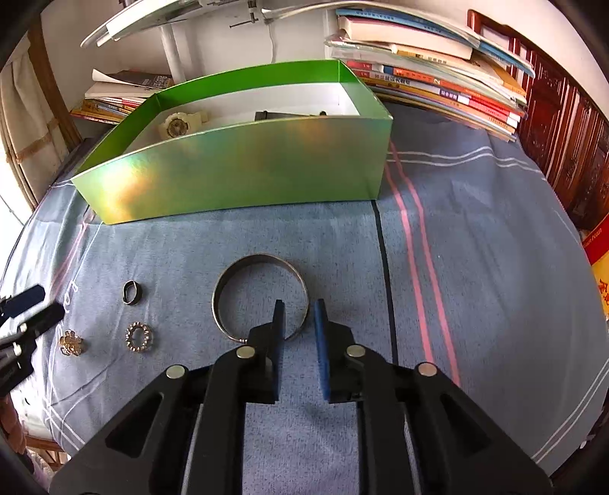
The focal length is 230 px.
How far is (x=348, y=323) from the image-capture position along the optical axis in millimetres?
129

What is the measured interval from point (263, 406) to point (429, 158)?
26.1 cm

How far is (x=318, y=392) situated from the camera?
0.107 m

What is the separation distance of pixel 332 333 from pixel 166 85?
23.22 inches

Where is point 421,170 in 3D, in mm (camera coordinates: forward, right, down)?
(195, 116, -74)

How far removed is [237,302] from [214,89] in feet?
0.961

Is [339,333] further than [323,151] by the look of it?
No

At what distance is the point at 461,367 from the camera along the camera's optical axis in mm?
103

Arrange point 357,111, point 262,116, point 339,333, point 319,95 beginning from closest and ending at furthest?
point 339,333 < point 357,111 < point 262,116 < point 319,95

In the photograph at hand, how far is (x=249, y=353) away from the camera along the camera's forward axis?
73 millimetres

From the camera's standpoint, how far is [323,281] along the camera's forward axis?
145 mm

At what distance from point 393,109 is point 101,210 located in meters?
0.375

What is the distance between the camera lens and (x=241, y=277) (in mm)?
151

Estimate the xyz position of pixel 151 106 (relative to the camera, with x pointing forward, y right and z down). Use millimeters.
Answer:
(243, -217, -204)

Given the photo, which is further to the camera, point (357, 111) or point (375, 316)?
point (357, 111)

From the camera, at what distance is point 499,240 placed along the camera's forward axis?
0.149 m

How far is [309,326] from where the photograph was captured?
130 millimetres
